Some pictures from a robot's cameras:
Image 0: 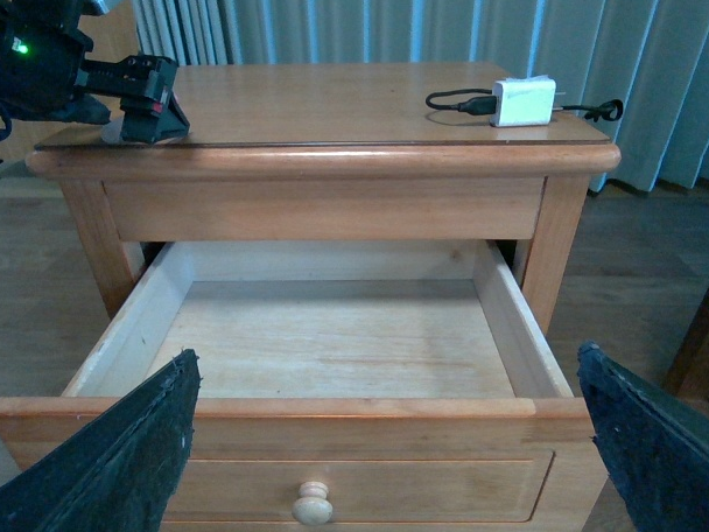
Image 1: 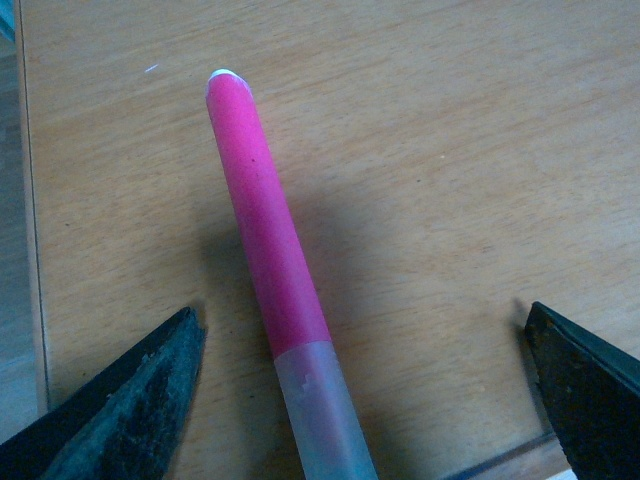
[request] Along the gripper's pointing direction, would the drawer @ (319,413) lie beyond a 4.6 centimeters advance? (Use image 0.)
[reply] yes
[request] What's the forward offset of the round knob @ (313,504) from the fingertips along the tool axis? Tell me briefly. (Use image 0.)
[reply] The round knob @ (313,504): 9.2 centimeters.
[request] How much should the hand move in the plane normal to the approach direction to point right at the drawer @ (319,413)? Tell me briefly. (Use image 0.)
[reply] 2.2 centimeters left and 13.8 centimeters down, then it's aligned.
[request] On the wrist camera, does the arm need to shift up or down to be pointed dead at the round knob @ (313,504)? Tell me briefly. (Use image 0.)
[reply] I'd say down.
